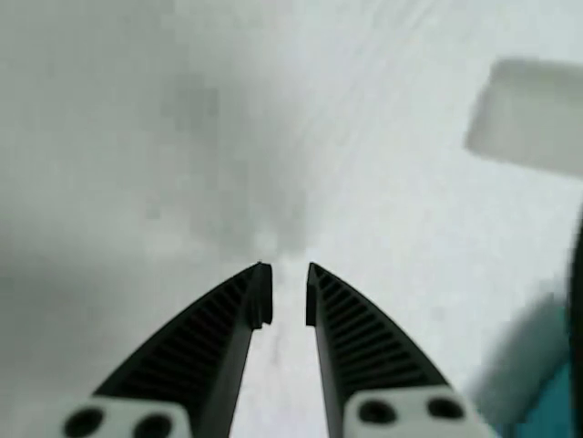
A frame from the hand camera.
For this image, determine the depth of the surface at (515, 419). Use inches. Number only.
8.0
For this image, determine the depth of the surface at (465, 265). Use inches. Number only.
6.9
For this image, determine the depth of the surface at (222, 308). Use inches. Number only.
4.4
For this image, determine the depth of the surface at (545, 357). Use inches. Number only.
7.7
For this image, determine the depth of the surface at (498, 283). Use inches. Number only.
7.1
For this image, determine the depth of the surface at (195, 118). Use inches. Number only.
5.3
